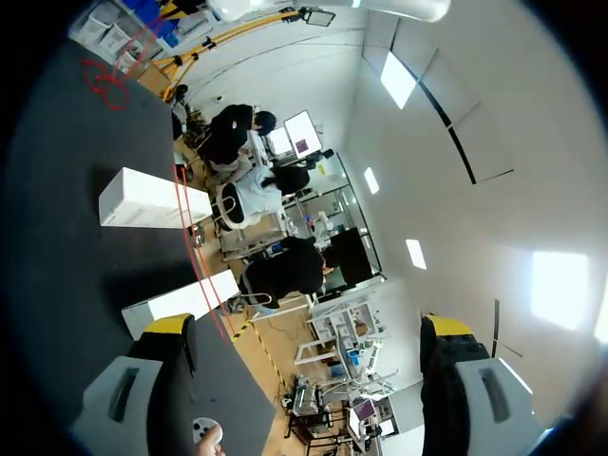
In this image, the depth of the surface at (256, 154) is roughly 2.03 m.
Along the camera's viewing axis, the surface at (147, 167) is 0.38 m out.
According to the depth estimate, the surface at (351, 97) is 3.30 m from the camera.
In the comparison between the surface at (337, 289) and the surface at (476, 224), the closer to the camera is the surface at (476, 224).
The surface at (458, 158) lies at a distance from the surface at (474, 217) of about 0.63 m.
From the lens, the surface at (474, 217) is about 1.56 m away.
